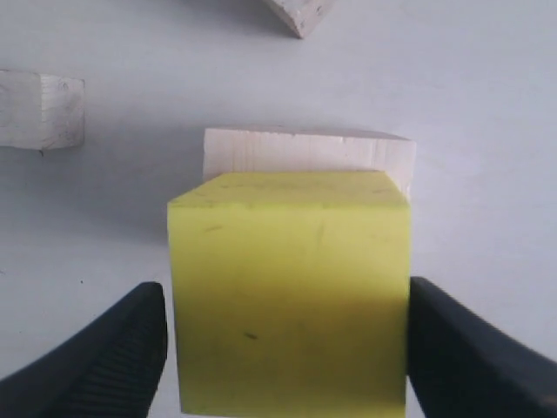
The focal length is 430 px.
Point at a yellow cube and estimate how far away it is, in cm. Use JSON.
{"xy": [291, 261], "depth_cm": 10.0}
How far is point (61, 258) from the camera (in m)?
0.28
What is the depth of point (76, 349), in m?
0.08
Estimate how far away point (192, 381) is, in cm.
10.6
